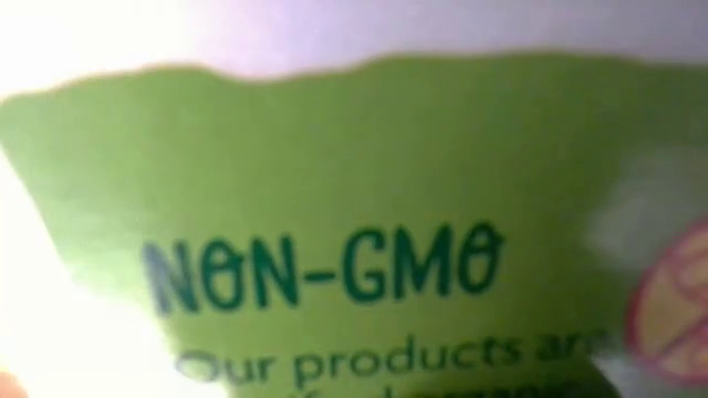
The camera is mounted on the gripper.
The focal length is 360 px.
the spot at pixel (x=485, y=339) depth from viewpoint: 0.033 m
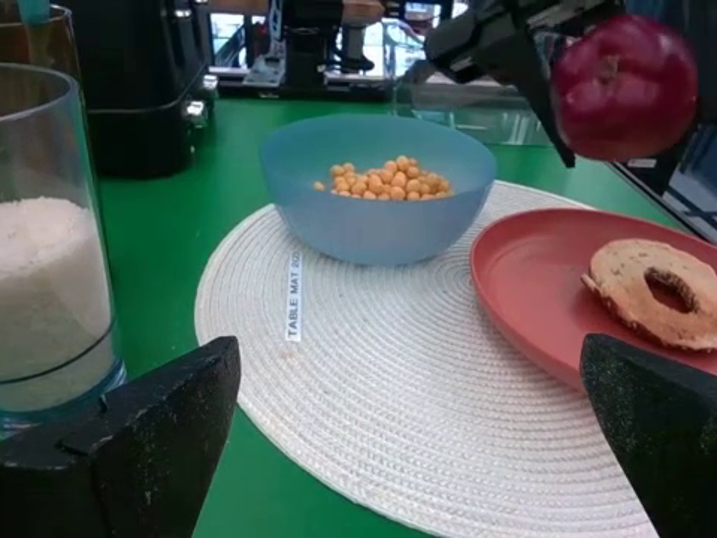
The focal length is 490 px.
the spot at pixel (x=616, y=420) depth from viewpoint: 0.092 m
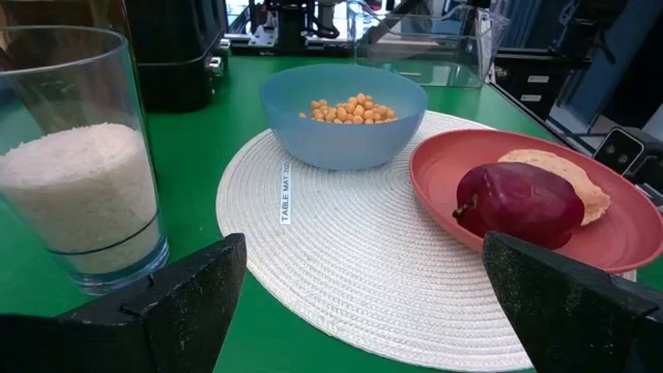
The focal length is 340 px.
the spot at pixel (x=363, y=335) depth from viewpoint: 0.205 m
